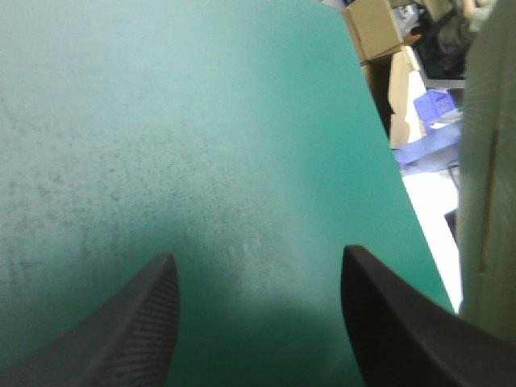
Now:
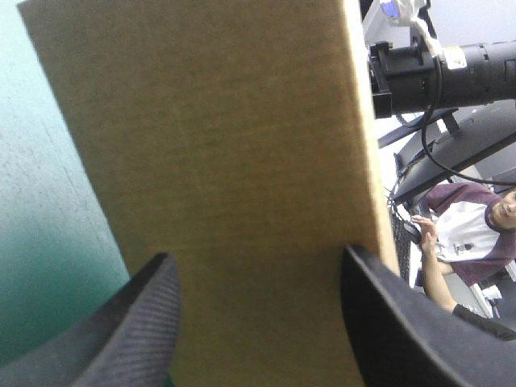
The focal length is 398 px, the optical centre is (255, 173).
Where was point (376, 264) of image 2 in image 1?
on the gripper
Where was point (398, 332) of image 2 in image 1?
on the gripper
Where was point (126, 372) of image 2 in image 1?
on the gripper
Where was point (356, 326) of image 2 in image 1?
on the gripper
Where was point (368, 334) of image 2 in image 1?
on the gripper
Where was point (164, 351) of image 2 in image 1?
on the gripper
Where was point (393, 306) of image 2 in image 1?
on the gripper
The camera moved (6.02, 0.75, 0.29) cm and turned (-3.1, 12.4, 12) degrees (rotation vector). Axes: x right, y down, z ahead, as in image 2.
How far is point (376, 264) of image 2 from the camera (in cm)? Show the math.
Match in image 1: it moves with the camera, so can't triangulate
Depth ≈ 10.3 cm
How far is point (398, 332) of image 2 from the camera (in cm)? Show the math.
Match in image 1: it moves with the camera, so can't triangulate
Depth ≈ 7.7 cm
